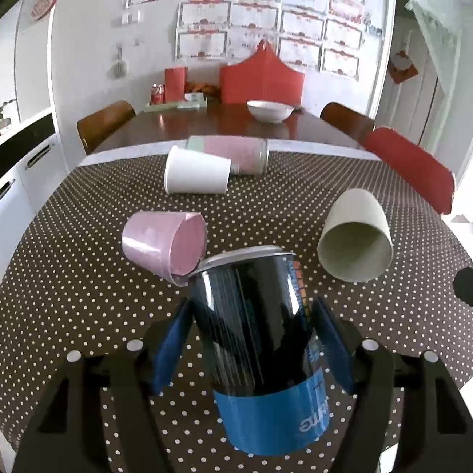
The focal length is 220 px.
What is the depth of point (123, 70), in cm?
80.8
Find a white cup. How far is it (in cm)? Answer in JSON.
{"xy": [195, 175], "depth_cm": 28.9}
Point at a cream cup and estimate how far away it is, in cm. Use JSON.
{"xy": [357, 240], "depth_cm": 24.3}
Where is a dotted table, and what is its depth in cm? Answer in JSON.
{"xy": [68, 291], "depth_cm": 18.4}
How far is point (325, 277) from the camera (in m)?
0.237
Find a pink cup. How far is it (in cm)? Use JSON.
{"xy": [166, 244], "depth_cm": 17.4}
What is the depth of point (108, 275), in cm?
20.9
